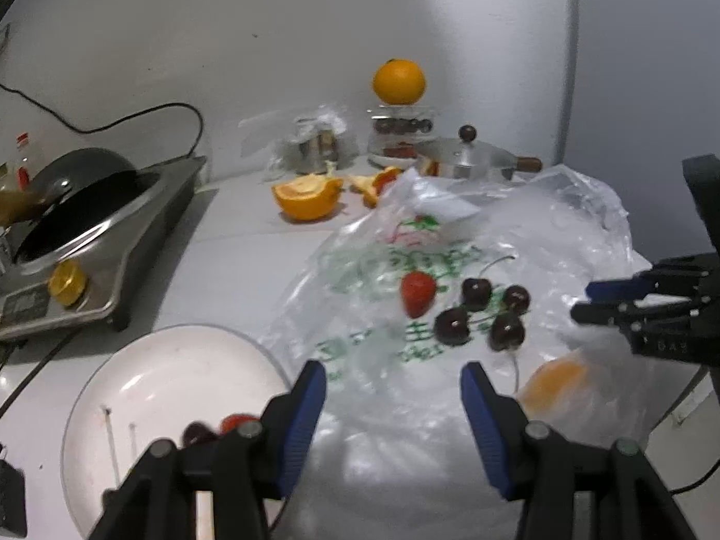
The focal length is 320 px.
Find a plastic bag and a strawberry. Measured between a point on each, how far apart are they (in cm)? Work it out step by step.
Plastic bag: at (393, 466), depth ~ 16.3 cm
Strawberry: at (417, 286), depth ~ 25.5 cm
Gap across the image ~ 10.6 cm
Depth gap = 25.5 - 16.3 = 9.2 cm
Straight-line distance = sqrt(gap across the image**2 + depth gap**2) = sqrt(10.6**2 + 9.2**2) = 14.0 cm
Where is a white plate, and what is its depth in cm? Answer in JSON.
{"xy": [175, 377], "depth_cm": 19.2}
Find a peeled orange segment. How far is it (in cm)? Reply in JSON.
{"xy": [310, 197], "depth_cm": 36.4}
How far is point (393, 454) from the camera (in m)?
0.17
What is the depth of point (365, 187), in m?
0.46
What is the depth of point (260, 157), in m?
0.59
